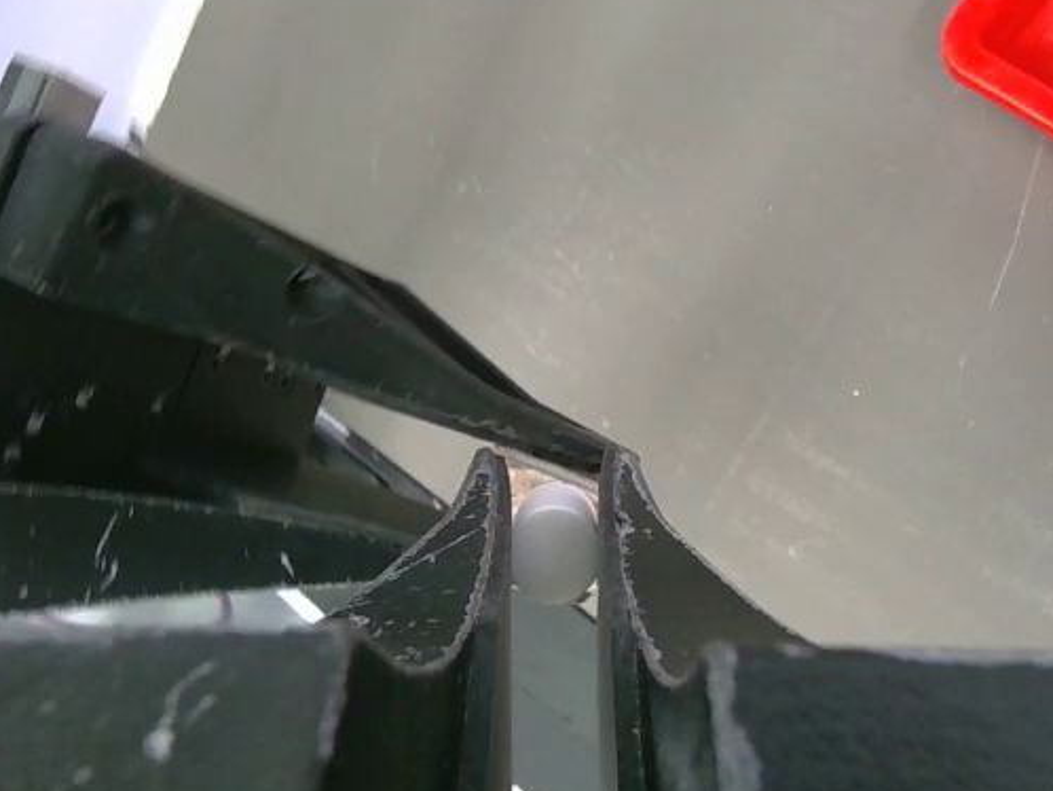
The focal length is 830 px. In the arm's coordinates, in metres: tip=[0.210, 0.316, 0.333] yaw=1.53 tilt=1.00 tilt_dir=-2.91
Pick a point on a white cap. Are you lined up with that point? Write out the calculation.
White cap: pixel (559, 542)
Spot straight below the gripper: (800, 429)
Error right in the image ≈ 0.004 m
Error up in the image ≈ -0.012 m
Image right, in the arm's axes = (cos(yaw), sin(yaw)) = (cos(1.53), sin(1.53)) = (0.041, 0.999)
Image up, in the arm's axes = (-sin(yaw), cos(yaw)) = (-0.999, 0.041)
Move = error right · image right + error up · image up = 0.004 · (0.041, 0.999) + (-0.012) · (-0.999, 0.041) = (0.012, 0.004) m
Target = tip + move = (0.210, 0.316) + (0.012, 0.004) = (0.222, 0.320) m
Distance to move = √(0.012² + 0.004²) = 0.013 m
Lined up (within 0.02 m)? 0.013 < 0.02, so yes
